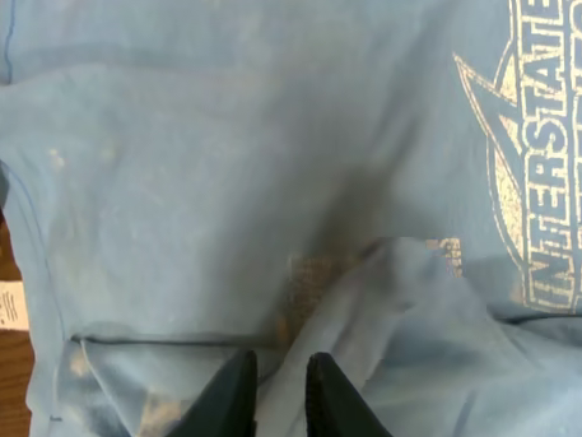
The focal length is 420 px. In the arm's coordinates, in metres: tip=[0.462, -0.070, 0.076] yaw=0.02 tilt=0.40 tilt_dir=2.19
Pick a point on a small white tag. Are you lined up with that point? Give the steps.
Small white tag: pixel (7, 305)
Where the gripper would land: (327, 278)
Gap right in the picture ≈ -0.170 m
Gap up in the picture ≈ -0.028 m
Picture right, in the arm's axes = (cos(yaw), sin(yaw)) = (cos(0.02), sin(0.02)) = (1.000, 0.020)
Picture up, in the arm's axes = (-sin(yaw), cos(yaw)) = (-0.020, 1.000)
Move = gap right · picture right + gap up · picture up = -0.170 · (1.000, 0.020) + (-0.028) · (-0.020, 1.000) = (-0.169, -0.031) m
Target = tip + move = (0.462, -0.070) + (-0.169, -0.031) = (0.293, -0.101) m
Length of the move = √((-0.169)² + (-0.031)²) = 0.172 m
Lined up (within 0.02 m)? 0.172 ≥ 0.02, so no
